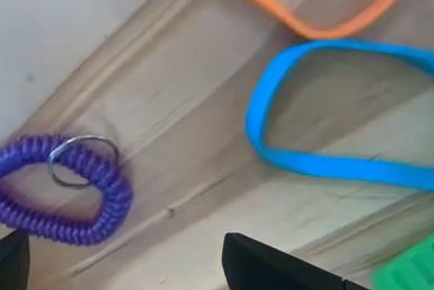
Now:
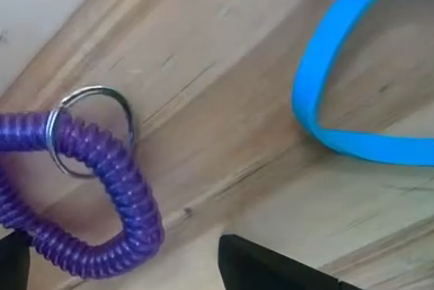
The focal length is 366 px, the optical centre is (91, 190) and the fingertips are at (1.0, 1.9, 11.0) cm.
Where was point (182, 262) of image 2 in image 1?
[166, 253]
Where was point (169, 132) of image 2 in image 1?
[154, 150]
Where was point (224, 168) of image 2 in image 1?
[198, 178]
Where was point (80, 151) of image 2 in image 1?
[78, 164]
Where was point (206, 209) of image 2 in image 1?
[185, 210]
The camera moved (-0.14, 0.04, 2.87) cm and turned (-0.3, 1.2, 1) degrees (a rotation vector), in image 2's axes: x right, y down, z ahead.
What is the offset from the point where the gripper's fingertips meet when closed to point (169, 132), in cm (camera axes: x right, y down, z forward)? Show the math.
Same point in image 1: (154, 150)
Lens distortion: small
Without the rotation = (154, 150) rotated by (0.3, -1.2, -1) degrees = (145, 147)
Disparity in x = 145 - 169 = -24 px
Pixels from centre = 145 - 91 = 54 px
Depth = (focal length * move right - pixels from centre * move ahead) / disparity = (366 * (-0.14) - 54 * 2.87) / (-24) = (-51.24 - 154.98) / (-24) = -206.22 / (-24) = 8.6 cm
Right of the camera = (x - centre x) * depth / focal length = (169 - 91) * 8.6 / 366 = 1.8 cm
Down from the camera = (y - centre y) * depth / focal length = (132 - 190) * 8.6 / 366 = -1.4 cm
From the fingertips = (right, down, depth) - fingertips = (1.8, -1.4, 8.6) - (1.0, 1.9, 11.0) = (0.8, -3.3, -2.4) cm
Would closing now pinch that exact spot? no
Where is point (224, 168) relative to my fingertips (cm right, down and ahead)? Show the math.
Same point in image 1: (198, 178)
Lens distortion: small
Without the rotation = (198, 178) rotated by (0.3, -1.2, -1) degrees = (190, 174)
Disparity in x = 190 - 224 = -34 px
Pixels from centre = 190 - 91 = 99 px
Depth = (focal length * move right - pixels from centre * move ahead) / disparity = (366 * (-0.14) - 99 * 2.87) / (-34) = (-51.24 - 284.13) / (-34) = -335.37 / (-34) = 9.9 cm
Right of the camera = (x - centre x) * depth / focal length = (224 - 91) * 9.9 / 366 = 3.6 cm
Down from the camera = (y - centre y) * depth / focal length = (168 - 190) * 9.9 / 366 = -0.6 cm
From the fingertips = (right, down, depth) - fingertips = (3.6, -0.6, 9.9) - (1.0, 1.9, 11.0) = (2.6, -2.5, -1.1) cm
Would closing now pinch that exact spot? no
